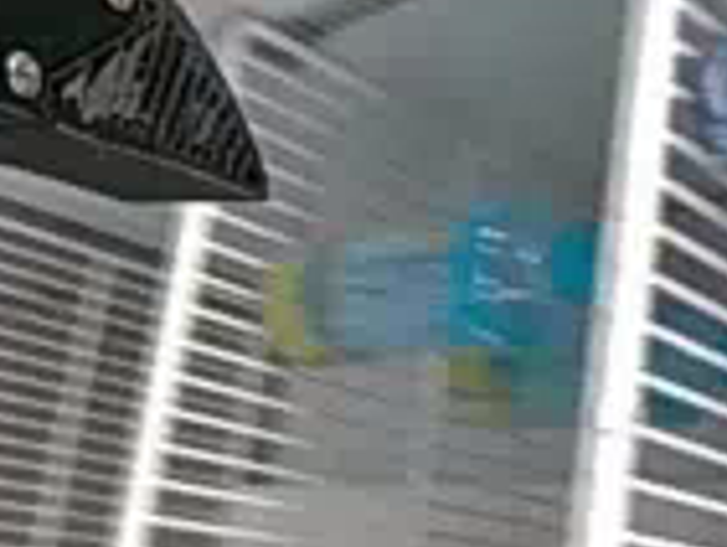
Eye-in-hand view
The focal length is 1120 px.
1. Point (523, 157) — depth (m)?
Approximately 0.730 metres
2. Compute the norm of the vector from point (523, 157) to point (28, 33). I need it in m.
Approximately 0.606 metres
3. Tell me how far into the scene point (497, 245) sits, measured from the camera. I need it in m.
Approximately 0.486 metres
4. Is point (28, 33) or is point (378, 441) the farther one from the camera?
Point (378, 441)
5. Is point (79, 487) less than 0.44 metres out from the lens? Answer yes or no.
No
